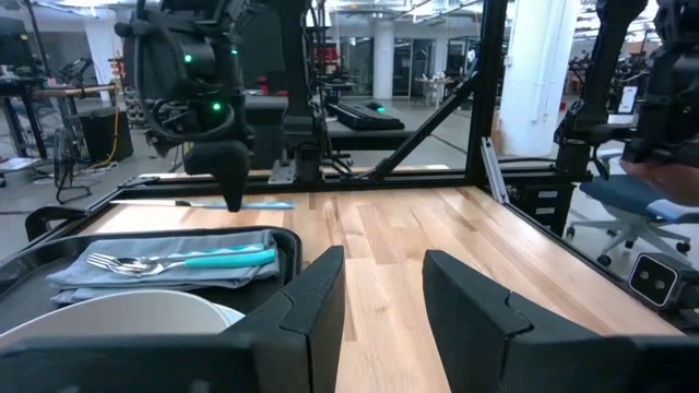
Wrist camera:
Tell me the sideways distance I'd have to cover to line up with the white bowl at column 154, row 311. Tell me briefly.
=> Roughly 17 centimetres to the left.
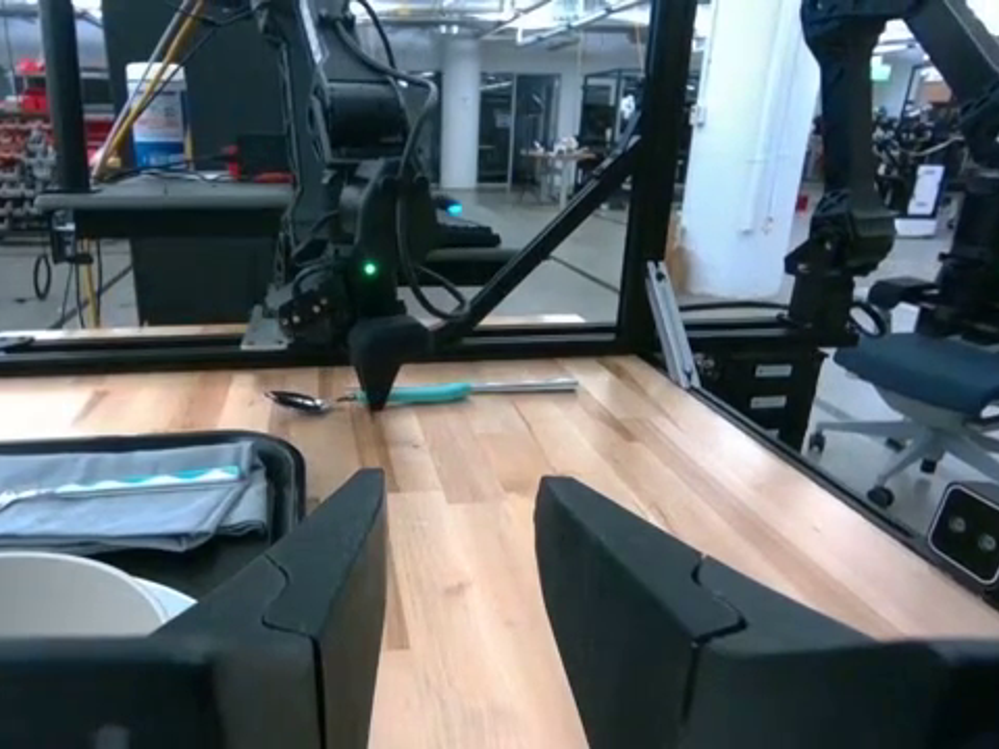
Tell me the sideways distance I'd have to cover to line up with the white bowl at column 13, row 593. Tell me briefly.
=> Roughly 17 centimetres to the left.
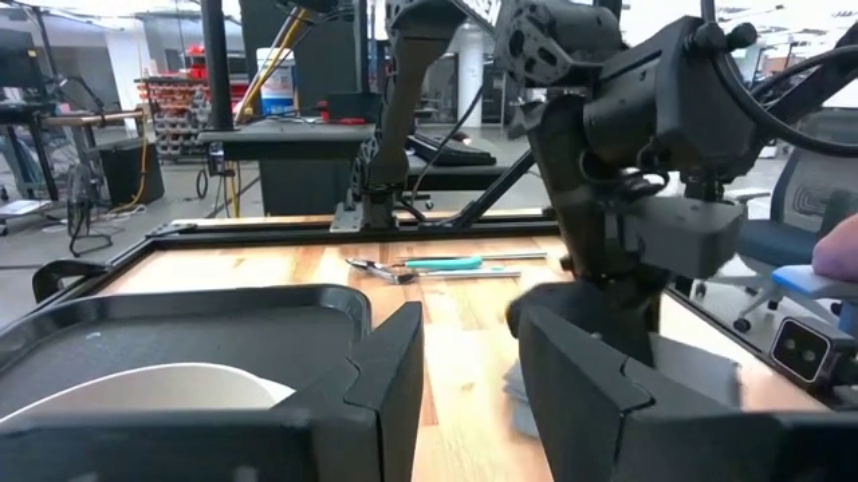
Tell me the sideways distance I'd have to cover to line up with the tray at column 278, row 330. Tell me briefly.
=> Roughly 18 centimetres to the left.
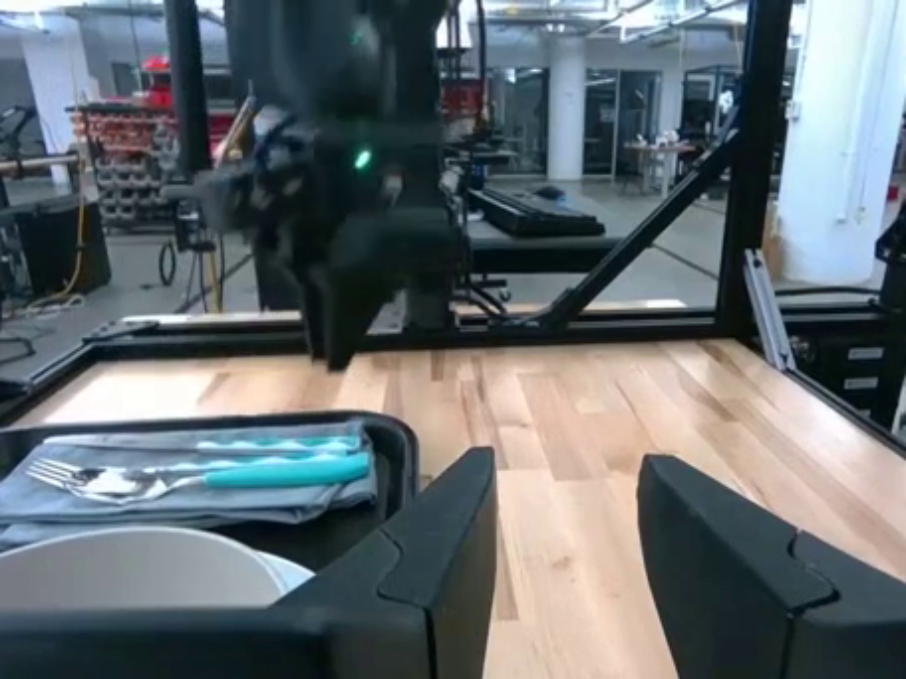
Tell me the sideways distance I'd have to cover to line up with the white bowl at column 136, row 566. Tell me briefly.
=> Roughly 17 centimetres to the left.
